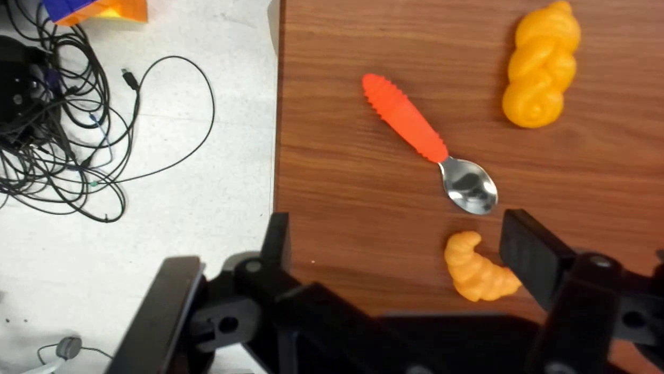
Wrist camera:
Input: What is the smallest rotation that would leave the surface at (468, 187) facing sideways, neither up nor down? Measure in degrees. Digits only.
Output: 81
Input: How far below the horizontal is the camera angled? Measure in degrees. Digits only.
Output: 72
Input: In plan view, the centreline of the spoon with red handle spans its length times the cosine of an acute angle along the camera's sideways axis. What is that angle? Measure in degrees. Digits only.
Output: 43
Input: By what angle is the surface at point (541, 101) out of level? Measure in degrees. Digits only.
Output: 7
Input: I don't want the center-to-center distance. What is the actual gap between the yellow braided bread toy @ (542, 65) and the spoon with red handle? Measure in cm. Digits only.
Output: 3.8
